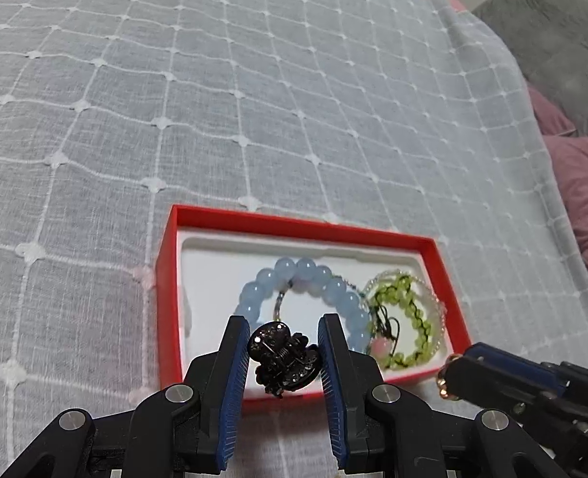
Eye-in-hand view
**Question:** Which object has the greater depth, the point at (513, 321) or the point at (570, 107)?
**Answer:** the point at (570, 107)

**Question:** Which of these two is further from the camera: the point at (390, 402), the point at (93, 189)?
**Answer:** the point at (93, 189)

**Question:** Find the depth of the point at (16, 321).
**Answer:** approx. 137 millimeters

**Question:** Which one is more distant from the lens: the point at (529, 3) or the point at (323, 81)?
**Answer:** the point at (529, 3)

